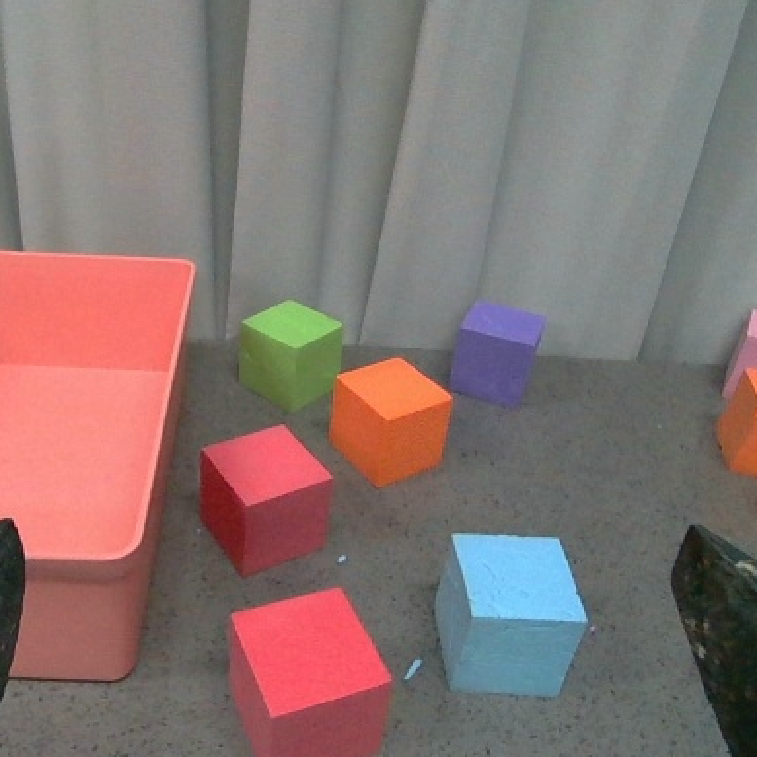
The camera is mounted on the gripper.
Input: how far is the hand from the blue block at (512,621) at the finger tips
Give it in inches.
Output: 12.5 in
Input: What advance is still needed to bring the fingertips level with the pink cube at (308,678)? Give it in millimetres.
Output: 165 mm
